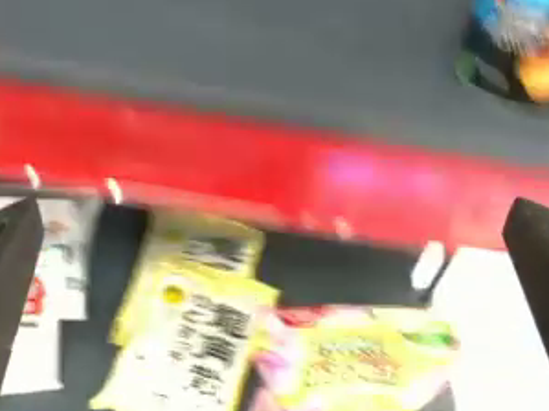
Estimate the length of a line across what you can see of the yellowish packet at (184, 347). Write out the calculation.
Real size ≈ 12.0 cm
Opposite edges: (137, 330), (247, 371)
Apparent size = √((247 - 137)² + (371 - 330)²) = 117 px
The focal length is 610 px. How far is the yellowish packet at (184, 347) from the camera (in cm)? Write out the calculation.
Distance from the camera = focal length · real size / apparent size = 610 · 12.0 / 117 = 62.6 cm
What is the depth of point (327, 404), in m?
0.526
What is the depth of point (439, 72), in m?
0.278
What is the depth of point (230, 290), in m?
0.669
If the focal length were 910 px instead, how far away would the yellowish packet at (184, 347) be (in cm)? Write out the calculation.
Distance from the camera = focal length · real size / apparent size = 910 · 12.0 / 117 = 93.3 cm
